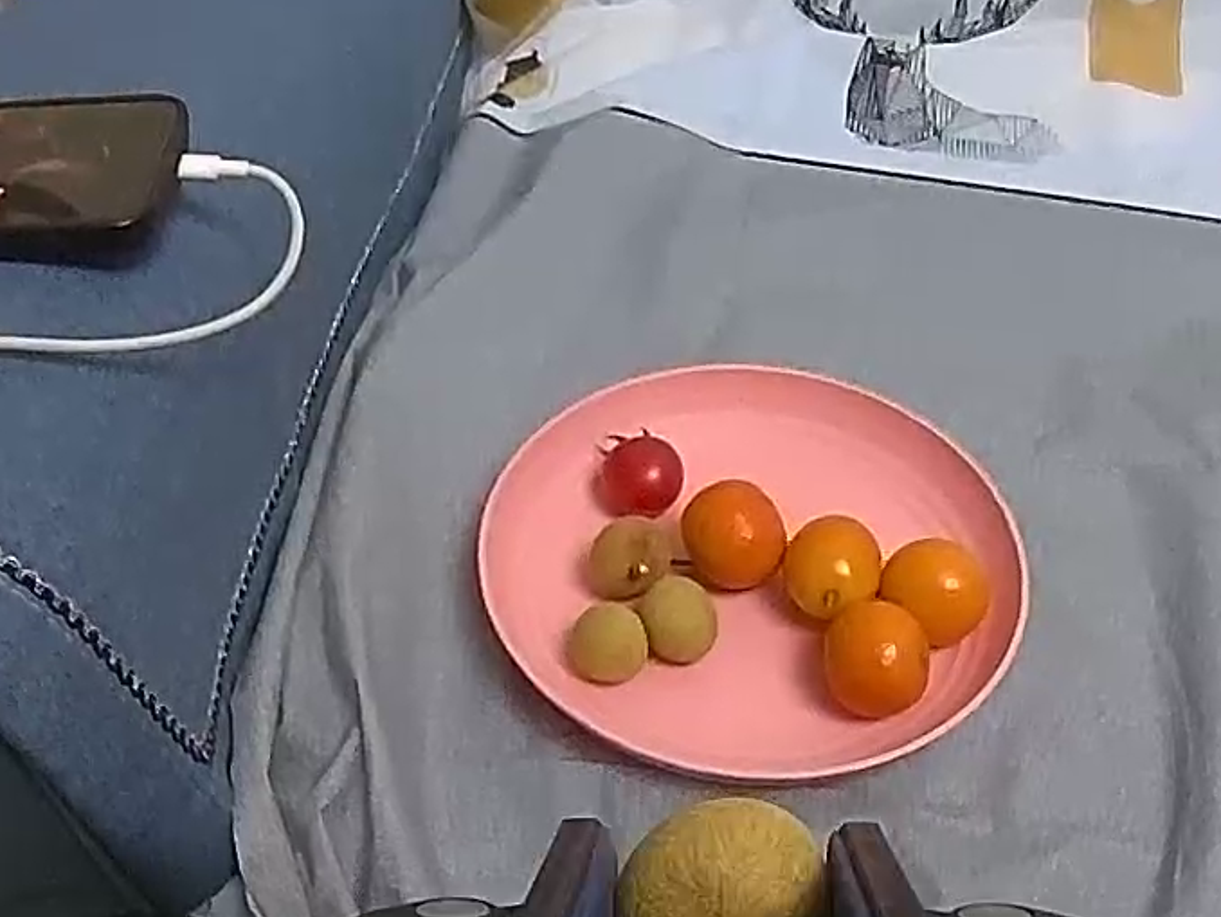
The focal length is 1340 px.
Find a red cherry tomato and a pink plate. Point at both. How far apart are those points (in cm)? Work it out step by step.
Red cherry tomato: pixel (638, 474), depth ≈ 51.0 cm
Pink plate: pixel (818, 442), depth ≈ 54.4 cm
Offset in the image plane ≈ 7.2 cm
Depth offset = 54.4 − 51.0 = 3.4 cm
Distance = √(offset in the image plane² + depth offset²) = √(7.2² + 3.4²) = 8.0 cm
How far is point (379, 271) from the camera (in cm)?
59.0
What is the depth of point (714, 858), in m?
0.13
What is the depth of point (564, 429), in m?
0.52
